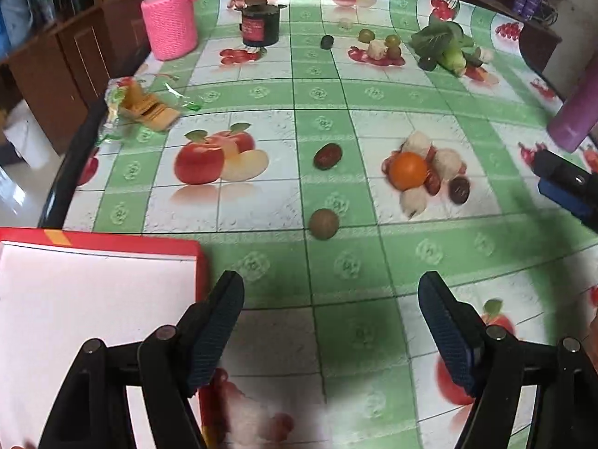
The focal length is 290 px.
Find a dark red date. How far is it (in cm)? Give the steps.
Position in the image: (327, 155)
Edges: (316, 168), (339, 145)
Size in pixels = √((339 - 316)² + (168 - 145)²) = 33 px
Real size ≈ 2.8 cm
Depth = focal length · real size / size in pixels = 290 · 2.8 / 33 = 24.6 cm
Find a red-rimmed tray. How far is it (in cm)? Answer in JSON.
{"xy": [94, 242], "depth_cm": 15.4}
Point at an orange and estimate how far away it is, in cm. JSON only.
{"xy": [408, 171], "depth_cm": 22.6}
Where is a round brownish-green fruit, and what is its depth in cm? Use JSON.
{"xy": [324, 224], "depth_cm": 21.0}
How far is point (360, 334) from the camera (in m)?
0.17
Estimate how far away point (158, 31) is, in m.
0.29
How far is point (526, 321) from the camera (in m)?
0.18
